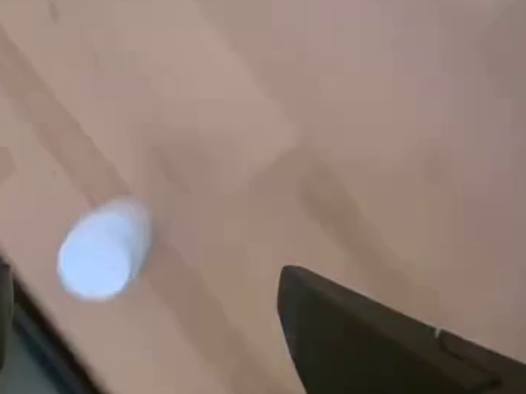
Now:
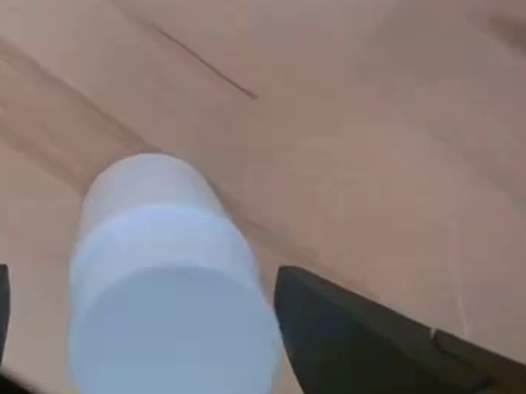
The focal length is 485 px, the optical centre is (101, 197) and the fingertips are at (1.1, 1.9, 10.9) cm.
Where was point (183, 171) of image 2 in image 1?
[139, 208]
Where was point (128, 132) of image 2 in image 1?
[125, 186]
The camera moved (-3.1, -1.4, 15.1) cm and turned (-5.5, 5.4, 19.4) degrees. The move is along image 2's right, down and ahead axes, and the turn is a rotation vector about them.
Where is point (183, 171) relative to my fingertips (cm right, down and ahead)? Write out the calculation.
In image 1: (139, 208)
Lens distortion: small
Corrected for the turn = (139, 208) rotated by (5.5, -5.4, -19.4) degrees = (88, 157)
Disparity in x = 88 - 183 = -95 px
Pixels from centre = 88 - 101 = -13 px
Depth = (focal length · move right - pixels from centre · move ahead) / disparity = (485 · (-3.1) - (-13) · 15.1) / (-95) = (-1503.5 - (-196.3)) / (-95) = -1307.2 / (-95) = 13.8 cm
Right of the camera = (x - centre x) · depth / focal length = (183 - 101) · 13.8 / 485 = 2.3 cm
Down from the camera = (y - centre y) · depth / focal length = (171 - 197) · 13.8 / 485 = -0.7 cm
Offset = (right, down, depth) - fingertips = (2.3, -0.7, 13.8) - (1.1, 1.9, 10.9) = (1.2, -2.6, 2.9) cm
Between the fingers? no
